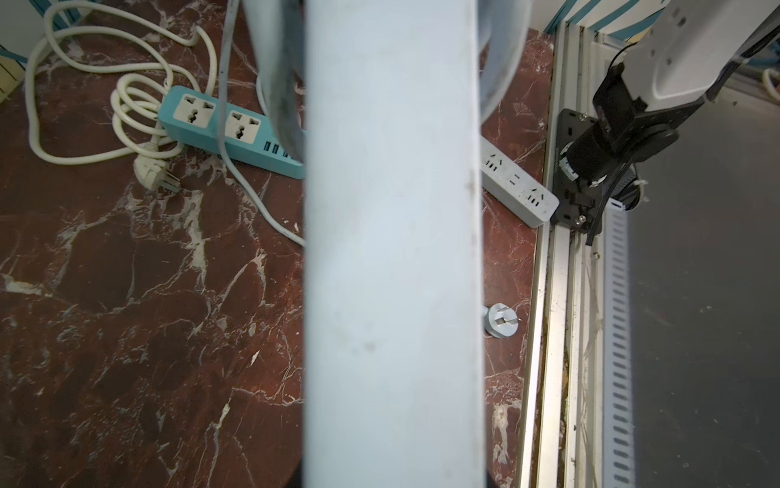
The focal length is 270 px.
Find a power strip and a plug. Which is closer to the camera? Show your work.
Power strip: at (524, 195), depth ≈ 36.8 cm
Plug: at (152, 173), depth ≈ 30.5 cm
Depths: 30.5 < 36.8
Closer to the camera: plug
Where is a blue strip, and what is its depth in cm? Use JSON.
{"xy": [627, 33], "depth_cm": 53.2}
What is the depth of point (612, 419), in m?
0.318
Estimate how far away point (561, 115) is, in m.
0.448
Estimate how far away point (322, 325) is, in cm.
4.8
